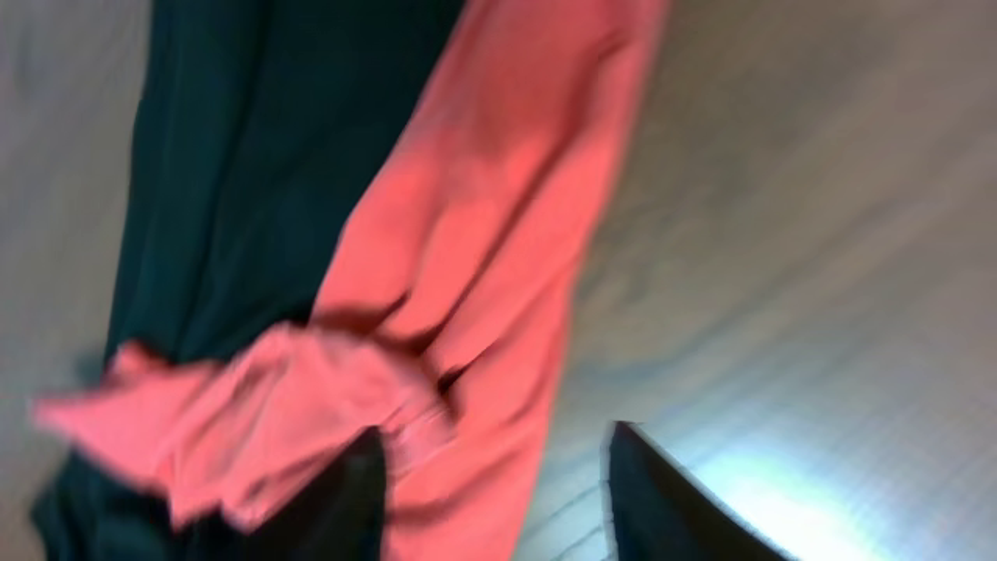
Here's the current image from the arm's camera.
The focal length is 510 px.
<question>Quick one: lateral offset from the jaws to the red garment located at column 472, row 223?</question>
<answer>Left by 13 mm</answer>
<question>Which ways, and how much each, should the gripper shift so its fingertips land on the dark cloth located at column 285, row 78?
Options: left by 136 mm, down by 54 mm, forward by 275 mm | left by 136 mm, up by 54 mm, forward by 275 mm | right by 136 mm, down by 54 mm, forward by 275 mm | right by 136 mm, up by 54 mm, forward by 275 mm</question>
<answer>left by 136 mm, up by 54 mm, forward by 275 mm</answer>
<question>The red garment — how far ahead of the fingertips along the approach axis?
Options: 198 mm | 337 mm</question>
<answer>198 mm</answer>
